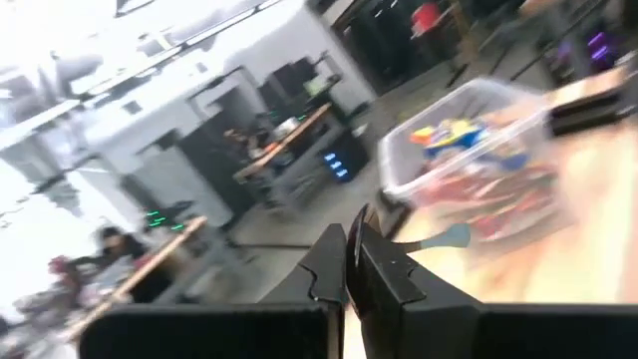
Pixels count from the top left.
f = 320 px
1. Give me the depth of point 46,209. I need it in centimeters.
310.6 centimeters
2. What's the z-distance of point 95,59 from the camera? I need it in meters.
3.581 meters
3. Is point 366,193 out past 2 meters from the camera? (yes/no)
yes
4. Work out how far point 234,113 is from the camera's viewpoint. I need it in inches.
167.2 inches
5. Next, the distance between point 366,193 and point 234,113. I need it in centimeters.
211.0 centimeters
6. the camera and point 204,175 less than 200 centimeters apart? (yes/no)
no
